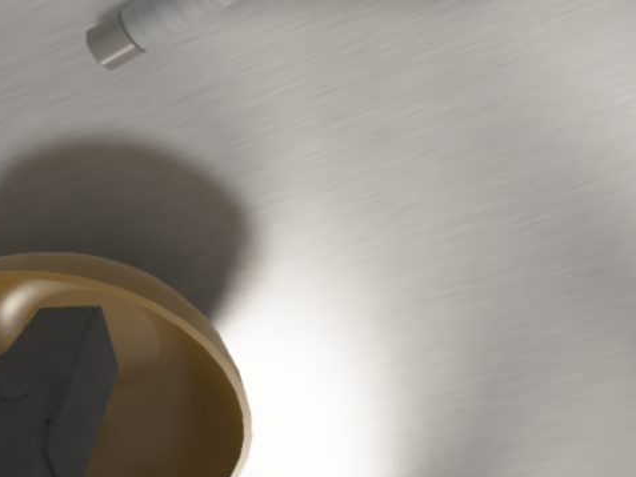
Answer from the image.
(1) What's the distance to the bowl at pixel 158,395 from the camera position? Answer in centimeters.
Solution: around 30 cm
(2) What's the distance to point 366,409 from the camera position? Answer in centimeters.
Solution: around 31 cm
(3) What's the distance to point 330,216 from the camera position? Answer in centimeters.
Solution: around 26 cm
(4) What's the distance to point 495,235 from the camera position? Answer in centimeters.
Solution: around 26 cm
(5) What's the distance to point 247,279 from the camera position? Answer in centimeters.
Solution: around 27 cm
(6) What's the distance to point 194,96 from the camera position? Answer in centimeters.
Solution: around 23 cm
